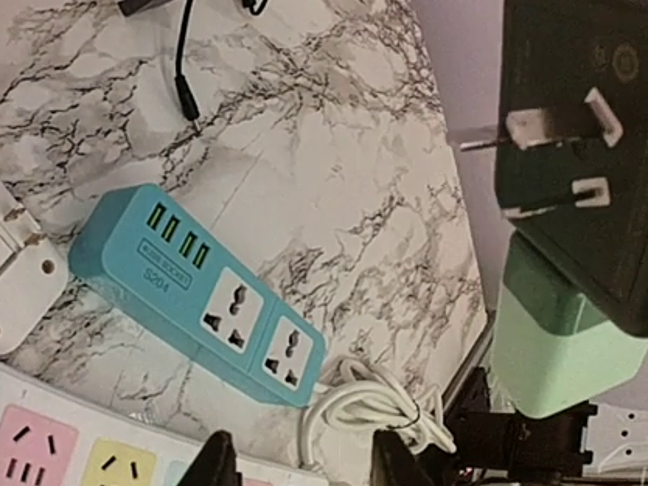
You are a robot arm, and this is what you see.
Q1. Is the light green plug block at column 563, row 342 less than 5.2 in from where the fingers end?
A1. yes

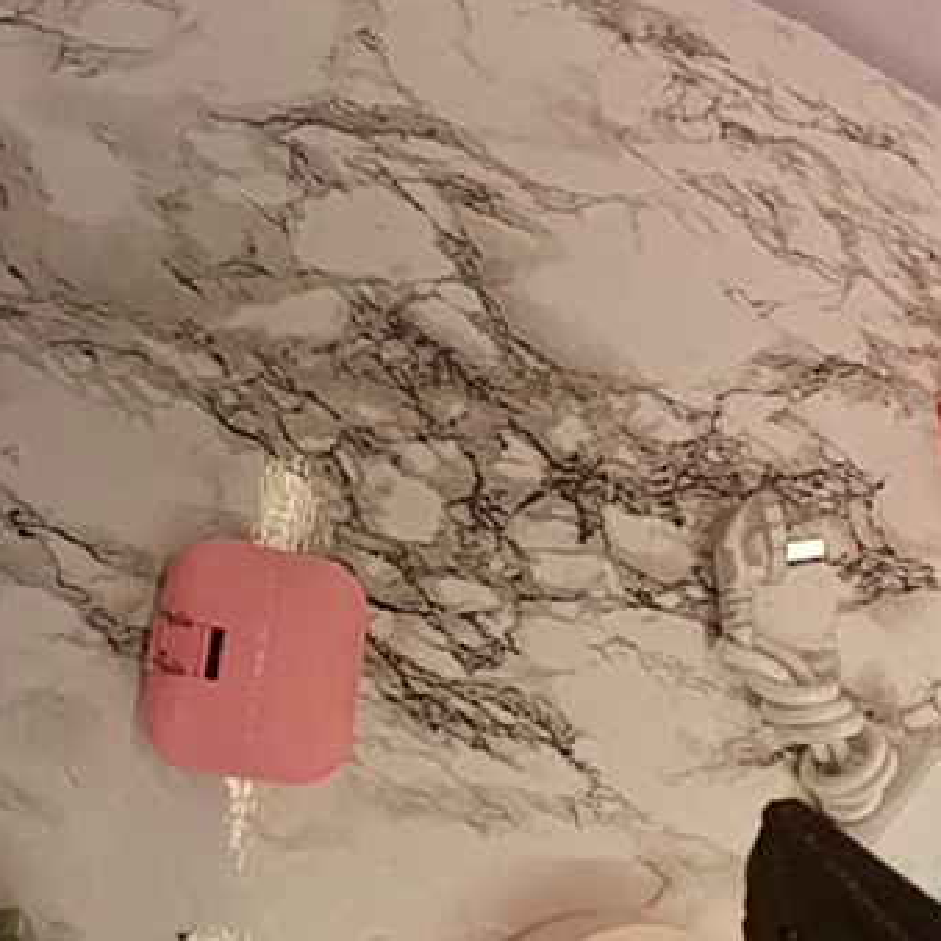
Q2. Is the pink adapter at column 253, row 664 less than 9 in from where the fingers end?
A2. yes

